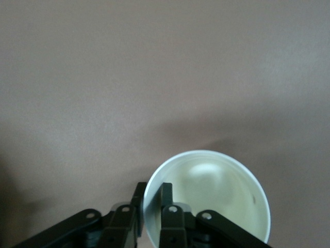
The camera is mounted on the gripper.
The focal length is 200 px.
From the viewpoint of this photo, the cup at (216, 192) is 0.189 m away.
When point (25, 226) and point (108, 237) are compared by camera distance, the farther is point (25, 226).
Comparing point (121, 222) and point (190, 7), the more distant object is point (190, 7).
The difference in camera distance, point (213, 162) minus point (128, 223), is 0.075 m.
